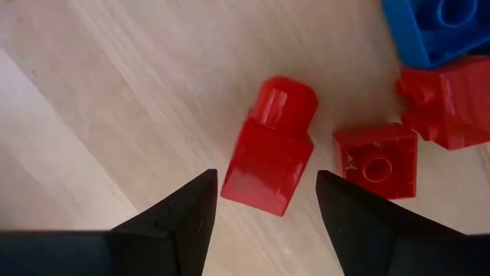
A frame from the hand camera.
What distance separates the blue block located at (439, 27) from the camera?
The camera sees the blue block located at (439, 27) at a depth of 9.3 cm.
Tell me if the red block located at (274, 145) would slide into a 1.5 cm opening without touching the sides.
nope
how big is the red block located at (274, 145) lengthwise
The span of the red block located at (274, 145) along its longest direction is 6.0 cm.
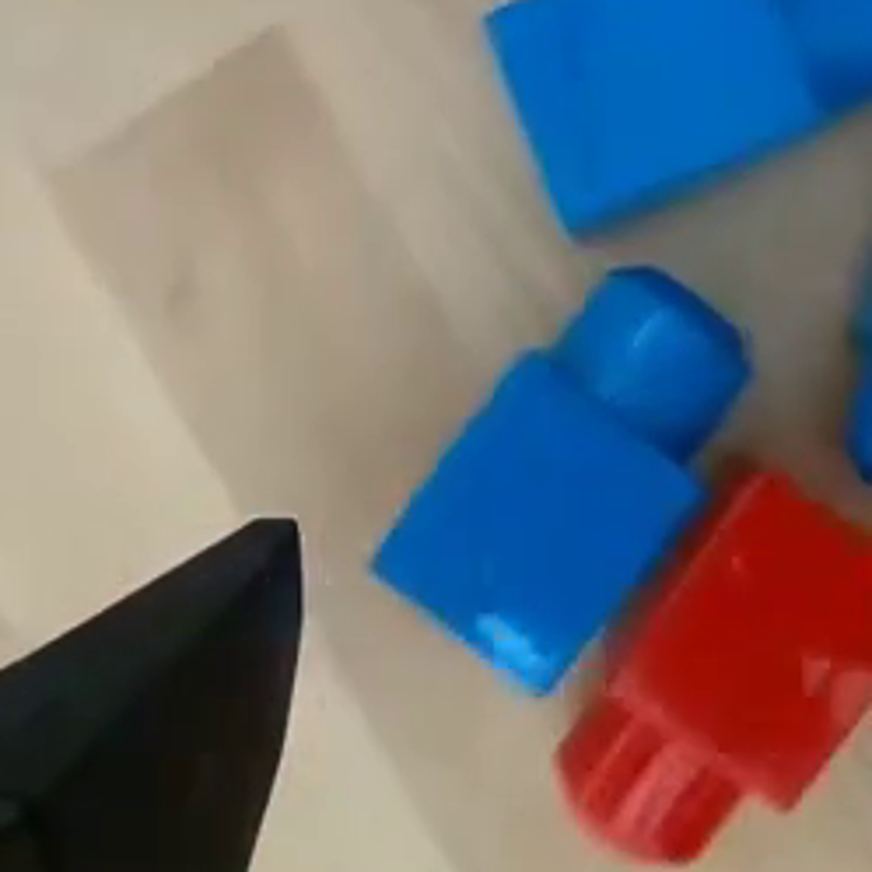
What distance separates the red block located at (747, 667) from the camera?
The camera sees the red block located at (747, 667) at a depth of 16.3 cm.
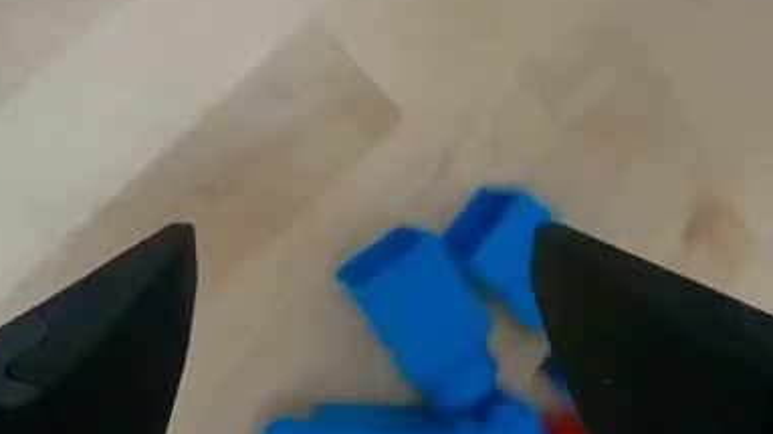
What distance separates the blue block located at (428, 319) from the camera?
The camera sees the blue block located at (428, 319) at a depth of 21.0 cm.
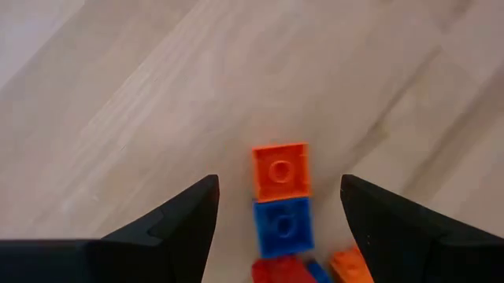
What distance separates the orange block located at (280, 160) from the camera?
The camera sees the orange block located at (280, 160) at a depth of 15.9 cm.
